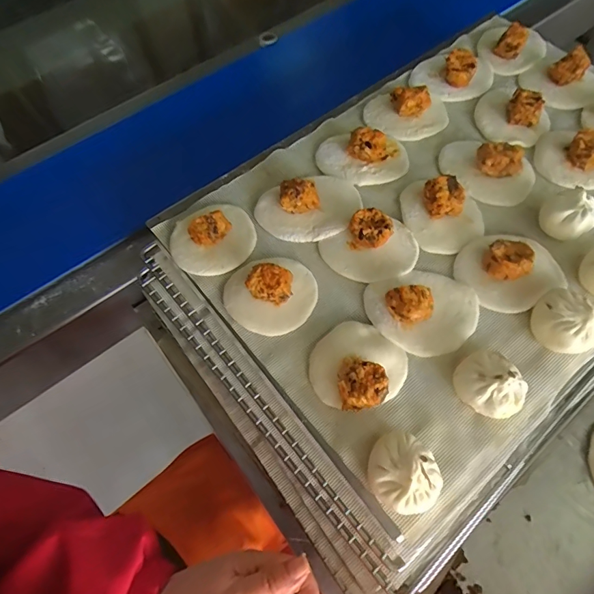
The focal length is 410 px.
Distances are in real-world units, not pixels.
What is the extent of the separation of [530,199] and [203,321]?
1.260ft

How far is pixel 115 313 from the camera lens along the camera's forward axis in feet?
1.706

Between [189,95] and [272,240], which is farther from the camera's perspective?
[189,95]

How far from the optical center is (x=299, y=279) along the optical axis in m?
0.411

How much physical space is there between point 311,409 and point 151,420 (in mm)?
1057

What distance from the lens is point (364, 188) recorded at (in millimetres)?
467

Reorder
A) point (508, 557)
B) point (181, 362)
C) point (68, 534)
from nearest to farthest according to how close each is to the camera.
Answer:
point (68, 534) → point (508, 557) → point (181, 362)

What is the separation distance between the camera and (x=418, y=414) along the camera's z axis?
0.357 meters

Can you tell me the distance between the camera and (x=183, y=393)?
50.26 inches

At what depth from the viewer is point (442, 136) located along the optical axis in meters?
0.495

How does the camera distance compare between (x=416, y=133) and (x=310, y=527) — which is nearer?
(x=310, y=527)

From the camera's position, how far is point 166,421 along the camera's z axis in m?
1.273

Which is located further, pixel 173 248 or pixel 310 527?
pixel 173 248

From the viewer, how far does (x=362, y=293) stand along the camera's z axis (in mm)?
409

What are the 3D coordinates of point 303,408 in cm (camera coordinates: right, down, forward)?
(0.6, 10.0, 36.3)

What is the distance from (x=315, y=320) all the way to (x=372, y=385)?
0.297ft

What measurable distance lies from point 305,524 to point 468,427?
0.168 m

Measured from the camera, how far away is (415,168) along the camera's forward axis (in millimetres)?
472

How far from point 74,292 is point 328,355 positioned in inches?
13.13

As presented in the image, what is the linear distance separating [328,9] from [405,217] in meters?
0.492

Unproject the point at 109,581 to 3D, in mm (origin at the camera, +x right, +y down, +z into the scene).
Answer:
(-122, 185, 263)

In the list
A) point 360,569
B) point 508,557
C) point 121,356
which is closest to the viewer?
point 360,569

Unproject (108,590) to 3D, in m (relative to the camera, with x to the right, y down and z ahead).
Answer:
(-0.121, 0.188, 0.260)
